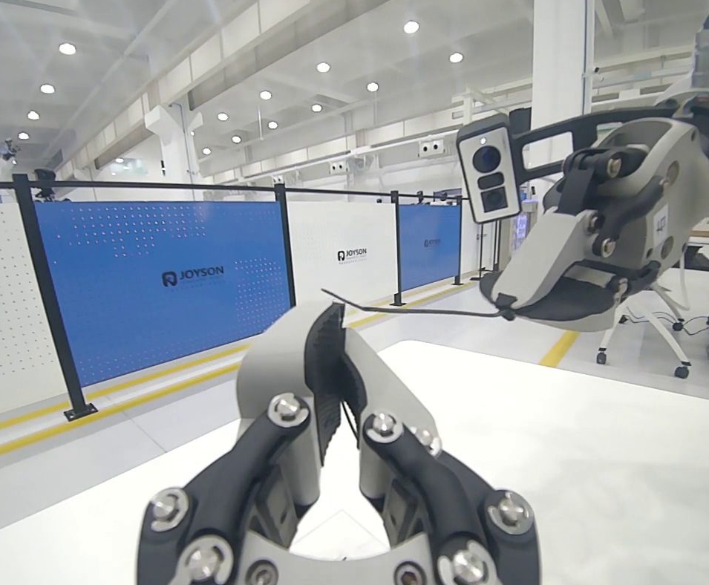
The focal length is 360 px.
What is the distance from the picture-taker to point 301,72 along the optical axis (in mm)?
5173

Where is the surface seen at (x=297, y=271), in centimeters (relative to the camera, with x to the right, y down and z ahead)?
(-43.4, -16.0, 272.9)

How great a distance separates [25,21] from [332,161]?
12.678 ft

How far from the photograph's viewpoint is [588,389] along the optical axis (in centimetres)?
53.5

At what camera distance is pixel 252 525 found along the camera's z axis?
70 millimetres

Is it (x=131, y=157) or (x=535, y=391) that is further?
(x=131, y=157)

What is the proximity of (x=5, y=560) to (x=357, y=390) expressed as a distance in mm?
394

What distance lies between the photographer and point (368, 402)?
0.318 ft

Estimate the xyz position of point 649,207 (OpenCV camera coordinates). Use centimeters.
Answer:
(14.7, -4.2, 18.1)

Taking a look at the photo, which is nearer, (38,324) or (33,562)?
(33,562)

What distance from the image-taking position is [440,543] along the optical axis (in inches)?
2.38

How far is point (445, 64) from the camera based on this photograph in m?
5.002

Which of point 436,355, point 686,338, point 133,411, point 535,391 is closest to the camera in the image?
point 535,391

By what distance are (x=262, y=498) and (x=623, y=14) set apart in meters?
5.740

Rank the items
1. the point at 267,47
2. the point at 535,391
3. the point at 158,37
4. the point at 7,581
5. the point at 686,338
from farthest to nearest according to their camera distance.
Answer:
the point at 267,47, the point at 158,37, the point at 686,338, the point at 535,391, the point at 7,581

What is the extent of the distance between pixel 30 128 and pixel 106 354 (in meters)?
5.621

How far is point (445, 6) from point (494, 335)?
3.943 m

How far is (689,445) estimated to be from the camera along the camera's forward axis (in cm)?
38.6

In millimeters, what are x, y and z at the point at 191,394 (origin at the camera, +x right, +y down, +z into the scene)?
(-904, 566, 1873)

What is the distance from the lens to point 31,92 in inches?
173.09

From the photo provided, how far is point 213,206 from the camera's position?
216.3 cm

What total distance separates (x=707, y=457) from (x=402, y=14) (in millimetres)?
5300
